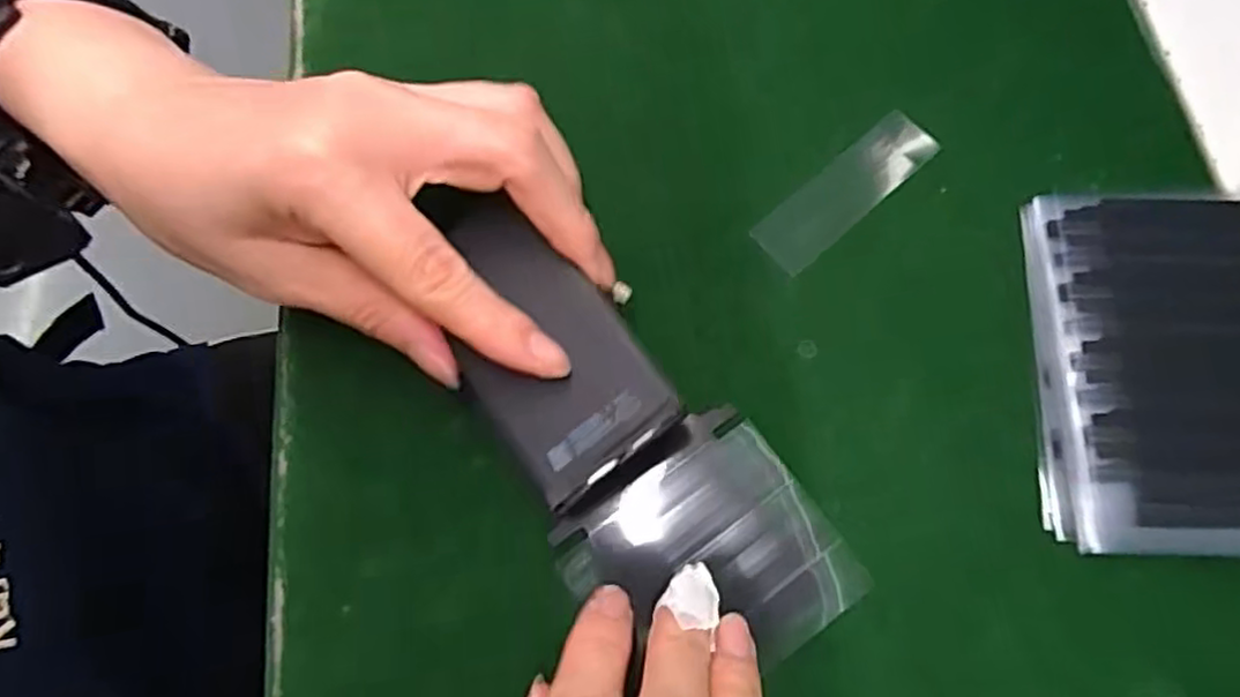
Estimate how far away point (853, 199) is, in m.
0.250
